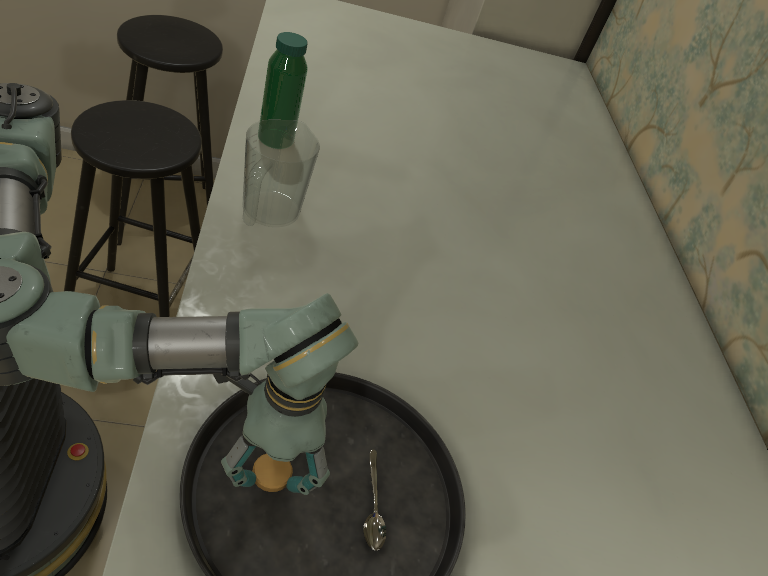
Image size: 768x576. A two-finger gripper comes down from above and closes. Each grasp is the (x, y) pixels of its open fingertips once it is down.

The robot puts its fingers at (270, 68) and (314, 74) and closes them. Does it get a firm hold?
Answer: No

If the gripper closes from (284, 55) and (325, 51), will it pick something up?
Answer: No

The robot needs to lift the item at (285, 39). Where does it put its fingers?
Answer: [[269, 52], [310, 61]]

